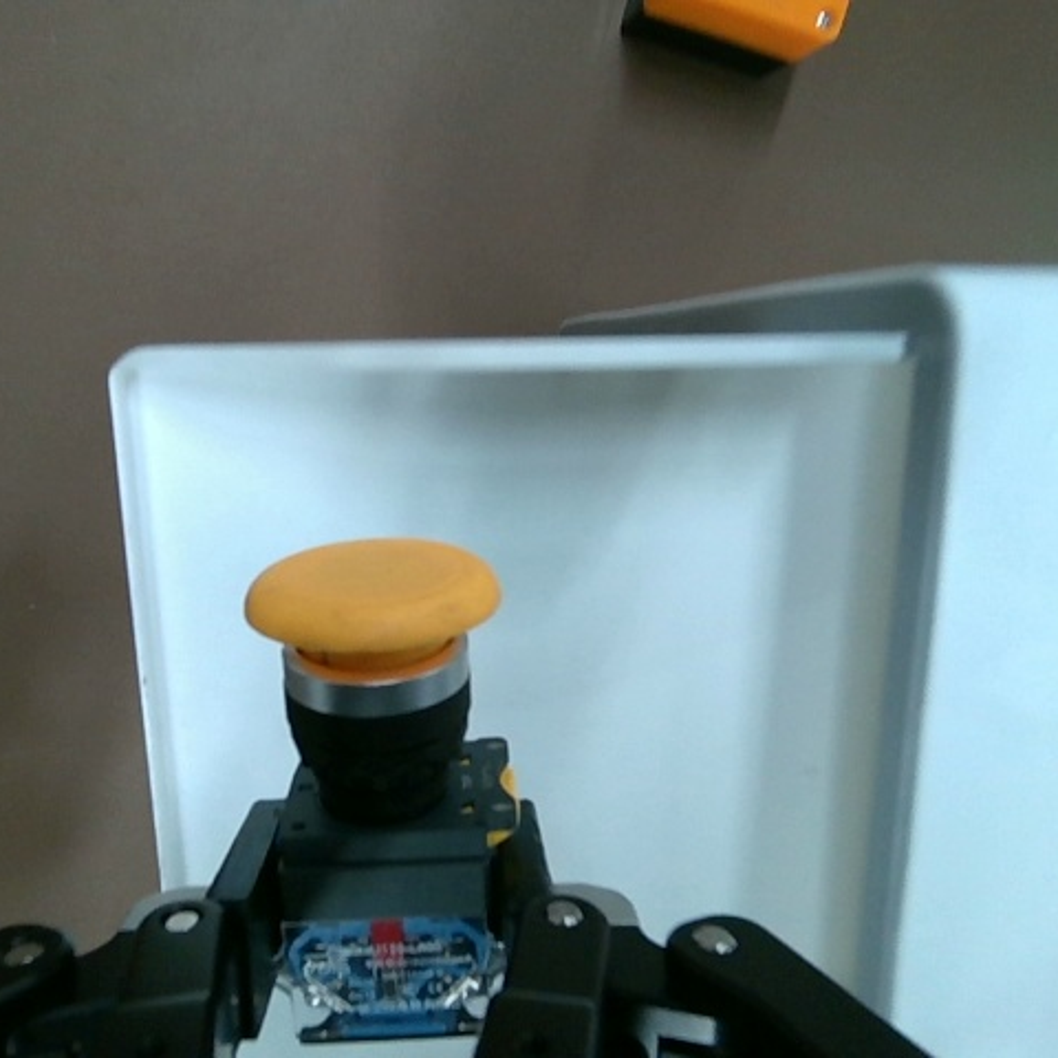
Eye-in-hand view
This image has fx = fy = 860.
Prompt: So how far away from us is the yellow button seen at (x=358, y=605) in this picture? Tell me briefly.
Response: The yellow button seen at (x=358, y=605) lies at roughly 12.7 cm from the camera.

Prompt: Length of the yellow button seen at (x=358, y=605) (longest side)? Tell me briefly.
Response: Tip to tip, the yellow button seen at (x=358, y=605) measures about 3.9 cm.

